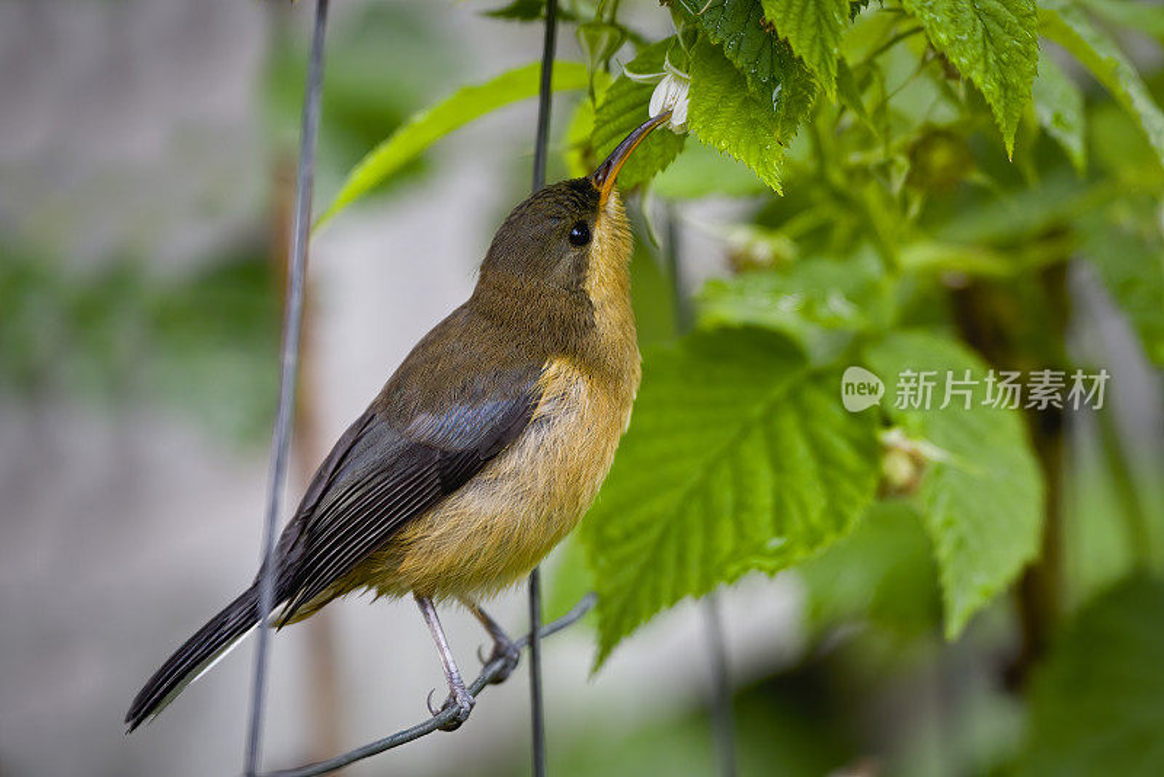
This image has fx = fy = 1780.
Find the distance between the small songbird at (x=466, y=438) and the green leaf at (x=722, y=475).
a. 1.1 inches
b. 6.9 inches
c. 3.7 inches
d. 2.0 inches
d. 2.0 inches

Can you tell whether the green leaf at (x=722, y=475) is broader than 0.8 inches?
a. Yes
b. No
a. Yes

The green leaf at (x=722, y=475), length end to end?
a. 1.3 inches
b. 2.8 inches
b. 2.8 inches

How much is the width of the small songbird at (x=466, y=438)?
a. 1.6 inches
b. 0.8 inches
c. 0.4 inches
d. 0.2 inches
a. 1.6 inches

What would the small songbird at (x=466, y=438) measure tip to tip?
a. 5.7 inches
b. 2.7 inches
a. 5.7 inches

